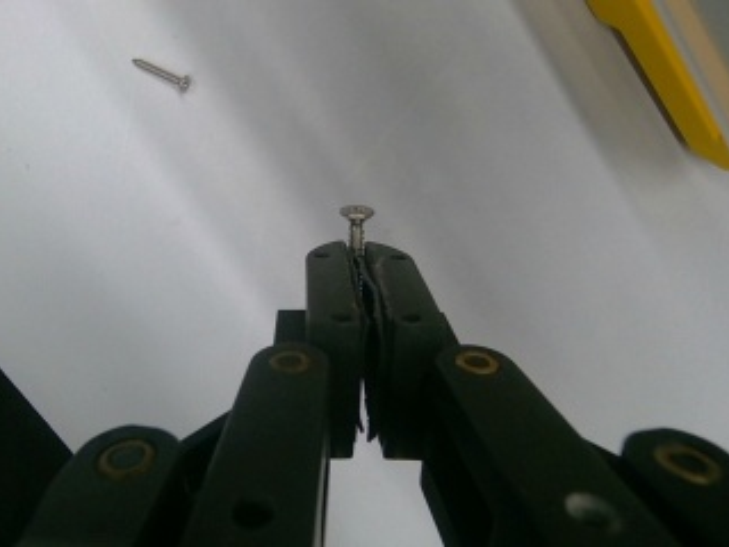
Need the closer of the point at [315, 23] and the point at [424, 443] to the camera. Reply in plain English.
I'd say the point at [424, 443].
Please report the distance between the lens and the point at [94, 256]. Measure in centimetres. Reply in plain English.
It's about 20.0 centimeters away.
Compute the norm of the vector from the point at [424, 443] to the point at [509, 105]. Measure in centimetres. Reply in plain English.
They're about 17.2 centimeters apart.
What's the length of the vector from the point at [698, 33] to the point at [128, 219]? Measure in centimetres. Reply in plain English.
About 23.0 centimeters apart.
What distance separates the point at [698, 33] from the camera? Measure in centimetres. Reply in plain English.
It's roughly 19.2 centimeters from the lens.
depth of the point at [509, 105]
Measure in centimetres. Reply in plain English.
21.5 centimeters.
Under 30 centimeters from the camera, the point at [281, 215]?
yes
depth of the point at [128, 219]
Measure in centimetres. Reply in plain English.
20.0 centimeters.
